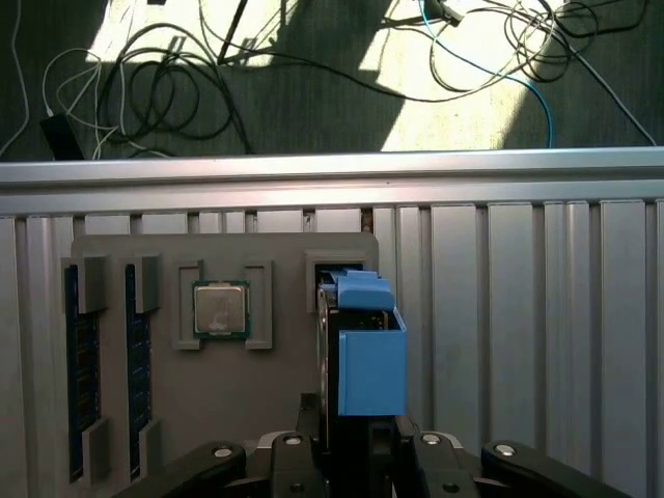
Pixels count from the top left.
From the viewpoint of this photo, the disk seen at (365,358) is 12 centimetres away.
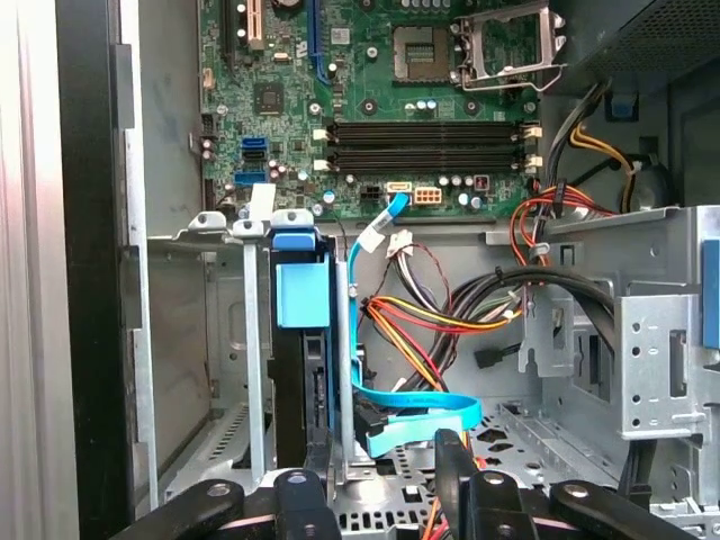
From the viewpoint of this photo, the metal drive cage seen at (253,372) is 18 centimetres away.
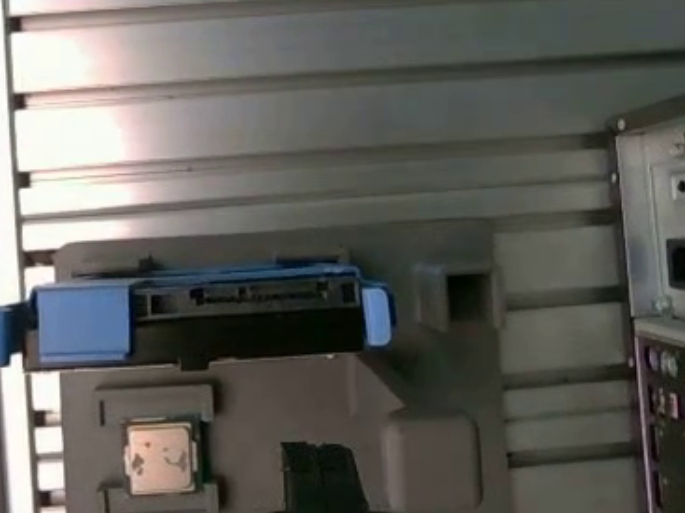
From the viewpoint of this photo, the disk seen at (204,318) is 22 centimetres away.
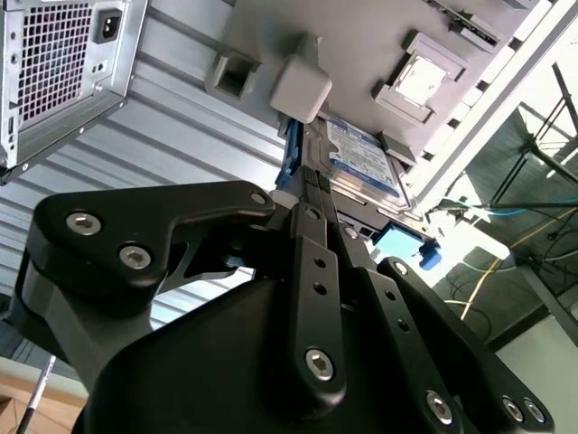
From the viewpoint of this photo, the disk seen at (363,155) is 29 centimetres away.
